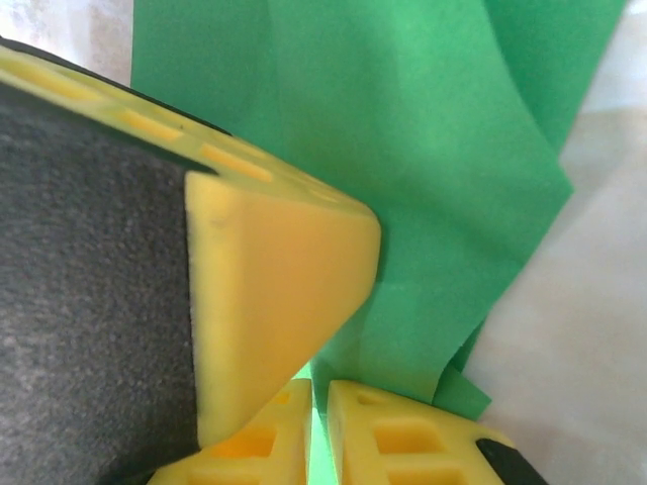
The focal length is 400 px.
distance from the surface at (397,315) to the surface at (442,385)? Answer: 1.5 cm.
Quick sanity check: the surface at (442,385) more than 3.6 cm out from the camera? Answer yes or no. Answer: Yes.
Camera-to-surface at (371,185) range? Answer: 7.3 cm.
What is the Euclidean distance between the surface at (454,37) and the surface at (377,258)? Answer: 3.9 cm.
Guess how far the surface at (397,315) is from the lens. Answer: 7.7 cm.
